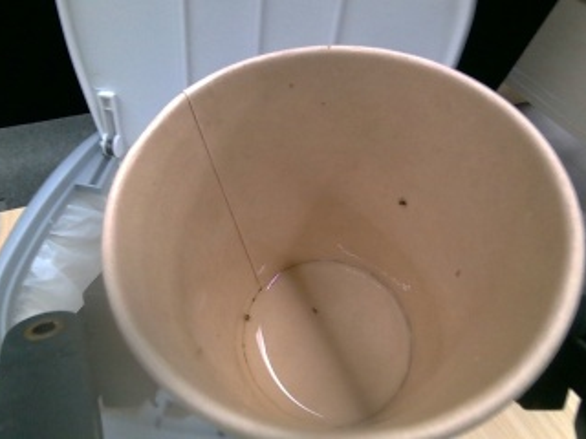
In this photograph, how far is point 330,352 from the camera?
16.1cm

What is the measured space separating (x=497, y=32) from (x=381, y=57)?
1.227m

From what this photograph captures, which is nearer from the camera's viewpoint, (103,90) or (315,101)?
(315,101)

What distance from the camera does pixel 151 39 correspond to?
0.176m

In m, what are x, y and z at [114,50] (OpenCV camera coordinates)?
(-0.082, -0.078, 0.180)

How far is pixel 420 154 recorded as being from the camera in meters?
0.105

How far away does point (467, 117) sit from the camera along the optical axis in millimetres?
88

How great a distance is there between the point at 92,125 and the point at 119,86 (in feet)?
4.970

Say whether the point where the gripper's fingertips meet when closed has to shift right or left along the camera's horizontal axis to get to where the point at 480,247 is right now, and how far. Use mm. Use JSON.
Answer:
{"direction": "right", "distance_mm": 39}

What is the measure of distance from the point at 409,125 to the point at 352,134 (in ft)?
0.063

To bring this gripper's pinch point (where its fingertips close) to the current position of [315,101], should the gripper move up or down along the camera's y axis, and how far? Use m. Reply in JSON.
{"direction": "up", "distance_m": 0.038}

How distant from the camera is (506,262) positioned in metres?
0.085

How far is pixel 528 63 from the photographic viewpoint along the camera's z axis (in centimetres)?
155.2

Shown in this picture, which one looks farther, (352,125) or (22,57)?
(22,57)

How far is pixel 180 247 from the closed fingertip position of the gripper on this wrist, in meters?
0.037

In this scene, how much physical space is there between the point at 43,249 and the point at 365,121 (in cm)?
15.4

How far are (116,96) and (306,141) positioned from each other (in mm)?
125

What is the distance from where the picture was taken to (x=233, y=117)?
0.329 feet

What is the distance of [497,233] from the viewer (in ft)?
0.290

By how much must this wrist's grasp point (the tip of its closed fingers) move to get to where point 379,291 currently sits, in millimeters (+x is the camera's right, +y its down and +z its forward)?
(32, 24, 57)

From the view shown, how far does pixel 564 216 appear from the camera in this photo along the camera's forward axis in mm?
68

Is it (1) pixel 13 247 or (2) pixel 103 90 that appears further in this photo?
(2) pixel 103 90

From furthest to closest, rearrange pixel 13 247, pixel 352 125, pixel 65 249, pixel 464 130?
pixel 65 249 > pixel 13 247 > pixel 352 125 > pixel 464 130

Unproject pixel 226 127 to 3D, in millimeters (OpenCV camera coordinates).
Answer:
(-17, -24, 101)

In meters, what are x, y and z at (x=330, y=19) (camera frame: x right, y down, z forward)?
(0.016, -0.086, 0.170)

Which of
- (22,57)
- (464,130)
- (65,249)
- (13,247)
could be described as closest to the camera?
(464,130)

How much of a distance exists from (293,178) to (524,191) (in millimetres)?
73
